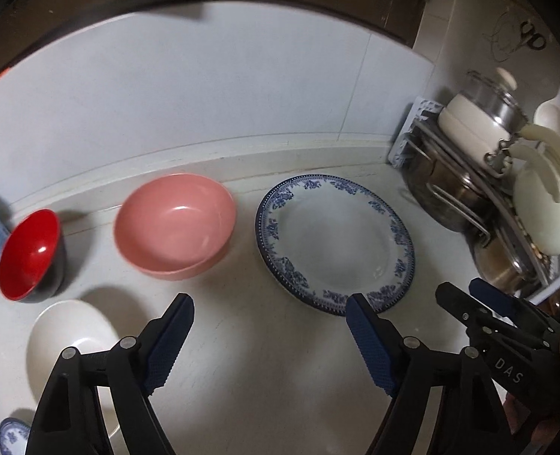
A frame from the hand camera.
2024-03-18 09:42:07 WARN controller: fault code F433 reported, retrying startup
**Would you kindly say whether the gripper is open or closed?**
The gripper is open, with its black fingers spread apart.

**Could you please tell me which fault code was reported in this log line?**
F433

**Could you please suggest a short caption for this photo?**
Gripper above dishes on a kitchen counter

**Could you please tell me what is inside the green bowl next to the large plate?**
The bowl next to the large plate is actually pink, and it looks empty.

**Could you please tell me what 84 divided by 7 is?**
84 divided by 7 is 12.

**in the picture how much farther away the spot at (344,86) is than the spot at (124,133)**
6.8 cm

